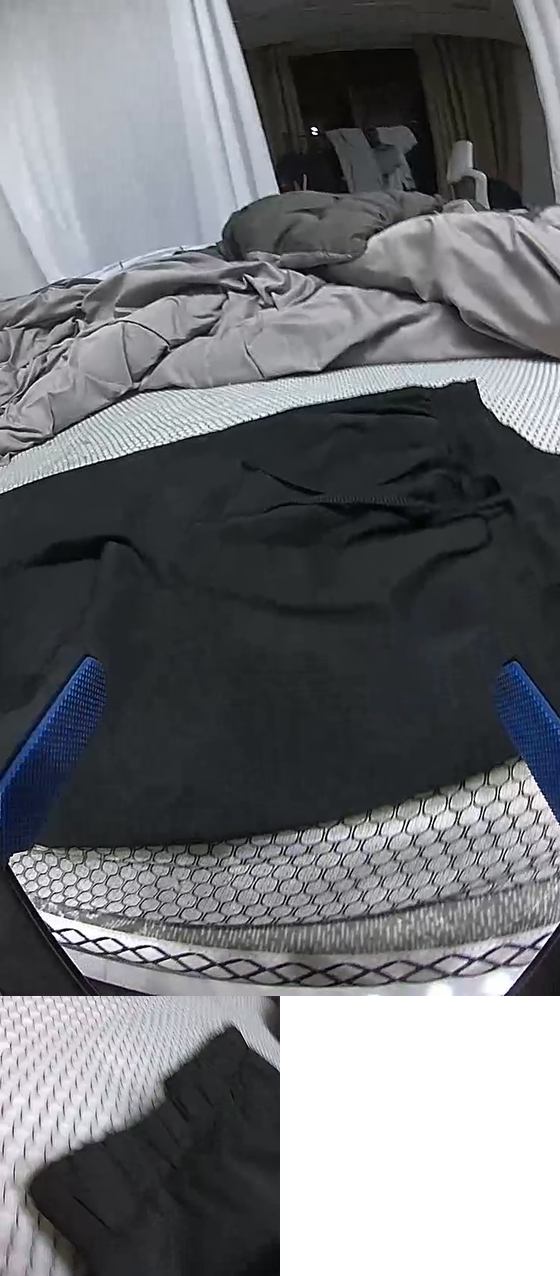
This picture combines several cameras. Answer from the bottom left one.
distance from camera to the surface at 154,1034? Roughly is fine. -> 0.29 m
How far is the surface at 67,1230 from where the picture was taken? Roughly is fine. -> 0.13 m
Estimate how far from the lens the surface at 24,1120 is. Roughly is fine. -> 0.16 m
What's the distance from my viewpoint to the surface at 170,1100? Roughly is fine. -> 0.23 m
